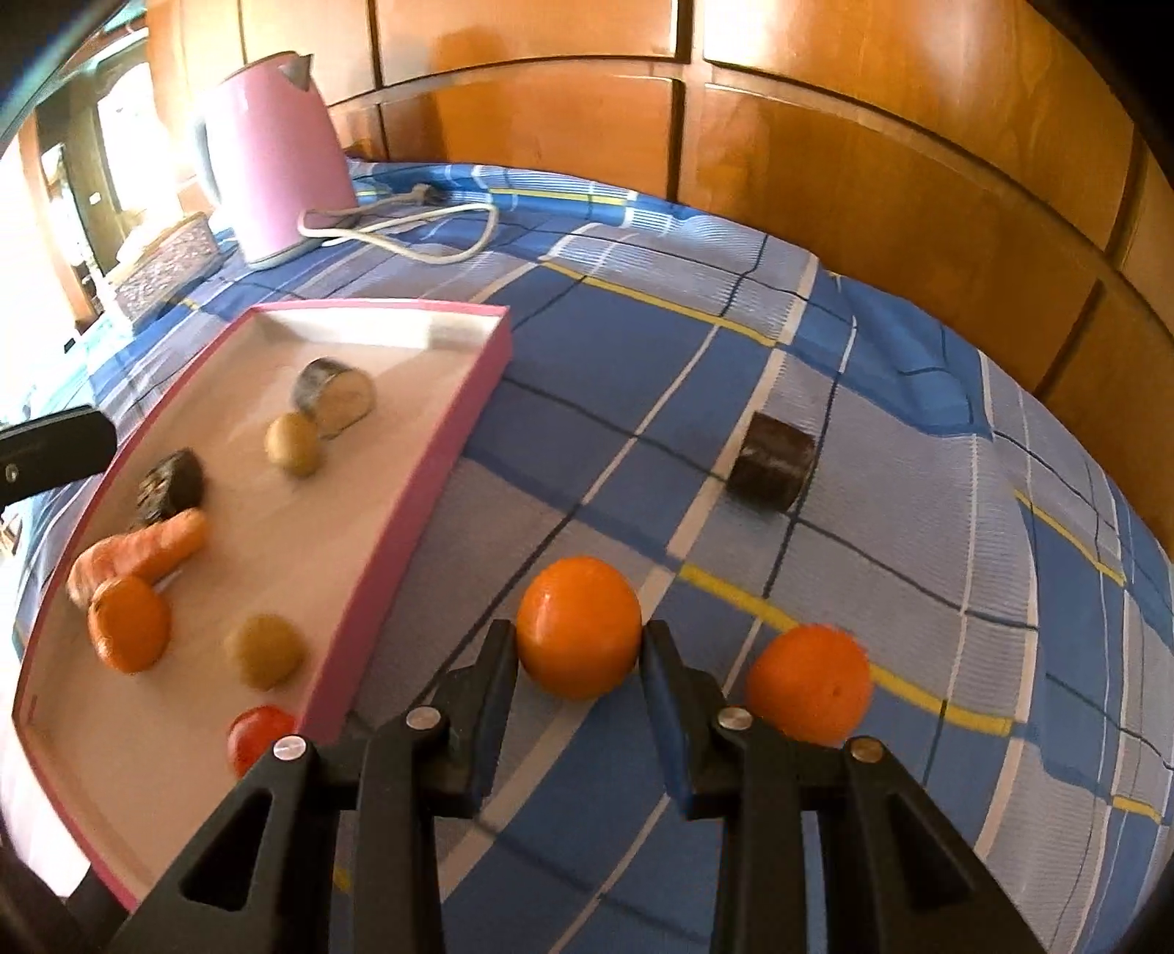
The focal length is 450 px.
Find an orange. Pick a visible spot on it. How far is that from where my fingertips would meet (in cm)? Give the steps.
Where the fingertips would meet: at (581, 636), depth ≈ 12.9 cm
Orange: at (580, 610), depth ≈ 11.0 cm
Forward = object depth - fingertip depth = 11.0 - 12.9 = -1.9 cm
Right of the fingertips ≈ 0.0 cm
Down from the fingertips ≈ -1.2 cm
Total distance = sqrt(forward^2 + right^2 + down^2) = sqrt((-1.9)^2 + 0.0^2 + (-1.2)^2) = 2.2 cm
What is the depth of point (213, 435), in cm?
18.8
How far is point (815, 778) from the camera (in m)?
0.062
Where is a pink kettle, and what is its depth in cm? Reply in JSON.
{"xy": [295, 173], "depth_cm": 27.7}
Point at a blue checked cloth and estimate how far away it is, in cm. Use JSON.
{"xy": [617, 472], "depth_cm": 18.2}
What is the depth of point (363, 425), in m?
0.191
